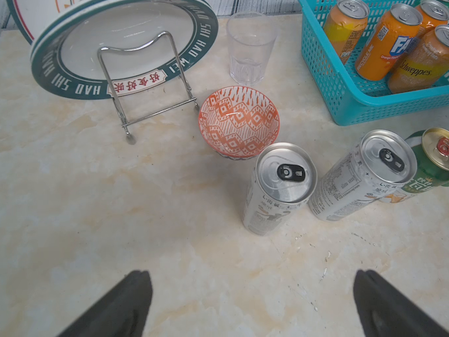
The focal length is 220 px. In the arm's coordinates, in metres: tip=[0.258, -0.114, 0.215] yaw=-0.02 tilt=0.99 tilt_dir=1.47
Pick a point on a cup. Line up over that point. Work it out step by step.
Cup: pixel (252, 46)
Spot straight below the gripper: (226, 282)
Error right in the image ≈ 0.023 m
Error up in the image ≈ 0.289 m
Image right, in the arm's axes = (cos(yaw), sin(yaw)) = (cos(-0.02), sin(-0.02)) = (1.000, -0.020)
Image up, in the arm's axes = (-sin(yaw), cos(yaw)) = (0.020, 1.000)
Move = error right · image right + error up · image up = 0.023 · (1.000, -0.020) + 0.289 · (0.020, 1.000) = (0.029, 0.289) m
New position = tip + move = (0.258, -0.114) + (0.029, 0.289) = (0.287, 0.175) m
Length of the move = √(0.029² + 0.289²) = 0.290 m
Already lined up (within 0.02 m)? 0.290 ≥ 0.02, so no
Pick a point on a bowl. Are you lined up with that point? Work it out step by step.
Bowl: pixel (239, 119)
Spot straight below the gripper: (226, 282)
Error right in the image ≈ 0.011 m
Error up in the image ≈ 0.215 m
Image right, in the arm's axes = (cos(yaw), sin(yaw)) = (cos(-0.02), sin(-0.02)) = (1.000, -0.020)
Image up, in the arm's axes = (-sin(yaw), cos(yaw)) = (0.020, 1.000)
Move = error right · image right + error up · image up = 0.011 · (1.000, -0.020) + 0.215 · (0.020, 1.000) = (0.015, 0.215) m
New position = tip + move = (0.258, -0.114) + (0.015, 0.215) = (0.273, 0.101) m
Length of the move = √(0.015² + 0.215²) = 0.216 m
Lined up (within 0.02 m)? 0.216 ≥ 0.02, so no
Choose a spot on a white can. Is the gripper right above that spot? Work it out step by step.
White can: pixel (375, 169)
Spot straight below the gripper: (226, 282)
Error right in the image ≈ 0.124 m
Error up in the image ≈ 0.083 m
Image right, in the arm's axes = (cos(yaw), sin(yaw)) = (cos(-0.02), sin(-0.02)) = (1.000, -0.020)
Image up, in the arm's axes = (-sin(yaw), cos(yaw)) = (0.020, 1.000)
Move = error right · image right + error up · image up = 0.124 · (1.000, -0.020) + 0.083 · (0.020, 1.000) = (0.126, 0.081) m
New position = tip + move = (0.258, -0.114) + (0.126, 0.081) = (0.384, -0.033) m
Length of the move = √(0.126² + 0.081²) = 0.150 m
Lined up (within 0.02 m)? 0.150 ≥ 0.02, so no
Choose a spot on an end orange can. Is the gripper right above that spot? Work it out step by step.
End orange can: pixel (395, 32)
Spot straight below the gripper: (226, 282)
Error right in the image ≈ 0.252 m
Error up in the image ≈ 0.330 m
Image right, in the arm's axes = (cos(yaw), sin(yaw)) = (cos(-0.02), sin(-0.02)) = (1.000, -0.020)
Image up, in the arm's axes = (-sin(yaw), cos(yaw)) = (0.020, 1.000)
Move = error right · image right + error up · image up = 0.252 · (1.000, -0.020) + 0.330 · (0.020, 1.000) = (0.259, 0.325) m
New position = tip + move = (0.258, -0.114) + (0.259, 0.325) = (0.517, 0.211) m
Length of the move = √(0.259² + 0.325²) = 0.416 m
Lined up (within 0.02 m)? 0.416 ≥ 0.02, so no
